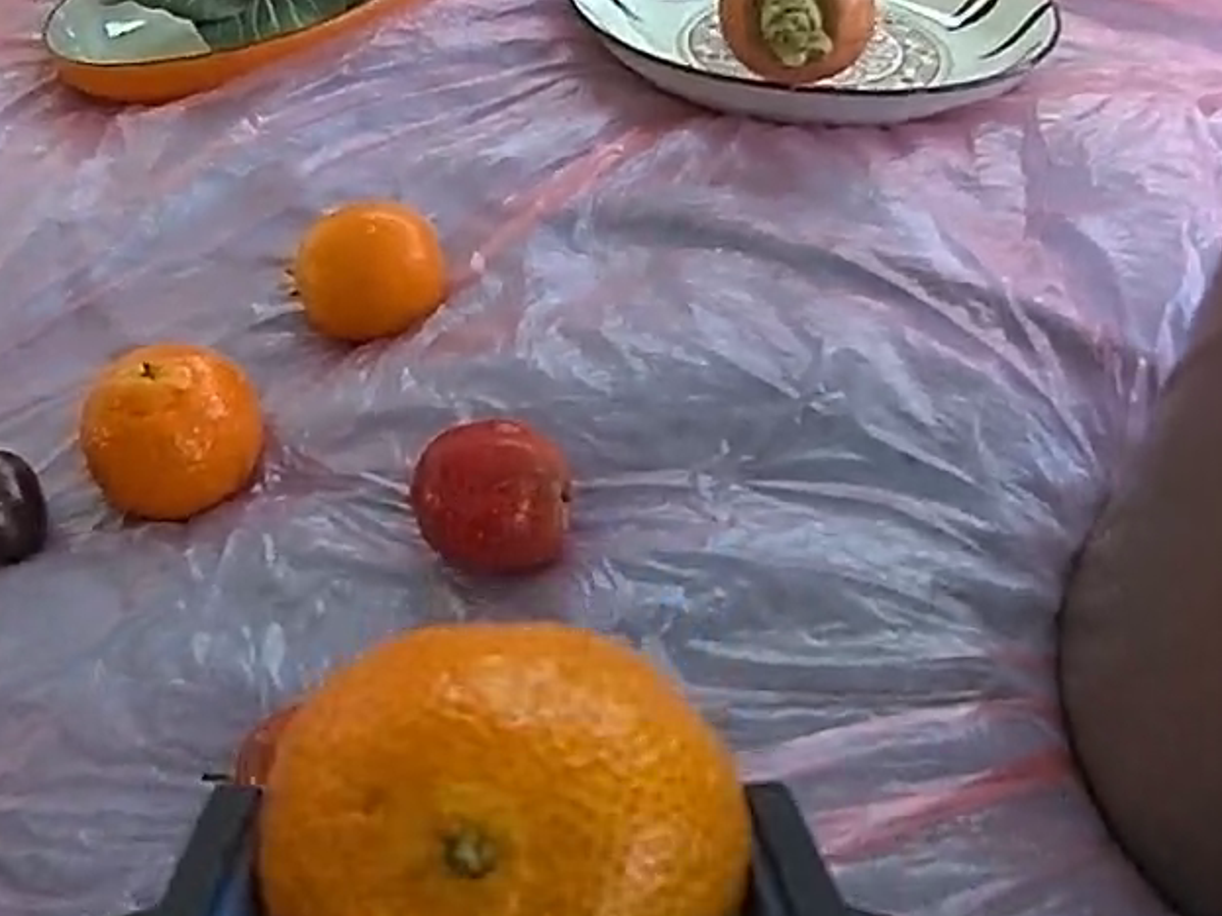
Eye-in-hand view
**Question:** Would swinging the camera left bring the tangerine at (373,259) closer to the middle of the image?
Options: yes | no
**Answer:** yes

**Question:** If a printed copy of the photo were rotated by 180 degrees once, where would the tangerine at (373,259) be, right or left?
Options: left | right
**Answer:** right

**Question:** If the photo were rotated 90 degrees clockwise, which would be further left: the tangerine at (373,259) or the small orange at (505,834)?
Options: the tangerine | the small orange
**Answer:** the small orange

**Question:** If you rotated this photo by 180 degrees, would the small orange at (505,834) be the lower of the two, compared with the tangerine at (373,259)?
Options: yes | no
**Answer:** no

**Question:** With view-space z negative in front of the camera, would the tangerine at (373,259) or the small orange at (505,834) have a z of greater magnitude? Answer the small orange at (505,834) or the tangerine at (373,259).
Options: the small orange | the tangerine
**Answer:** the tangerine

